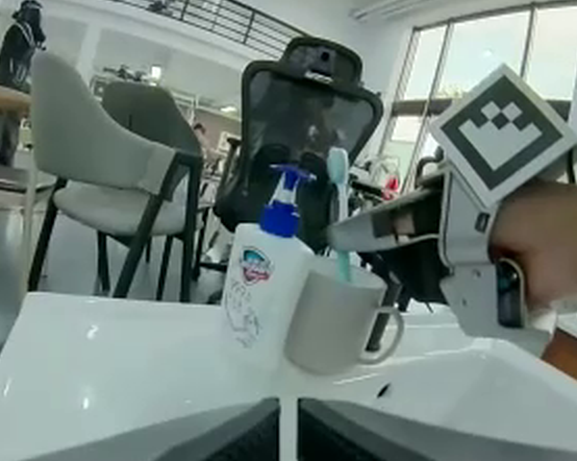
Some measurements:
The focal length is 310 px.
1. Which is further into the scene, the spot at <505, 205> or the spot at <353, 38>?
The spot at <353, 38> sits farther back.
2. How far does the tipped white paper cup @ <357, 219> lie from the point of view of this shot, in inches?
The camera can't see the tipped white paper cup from here.
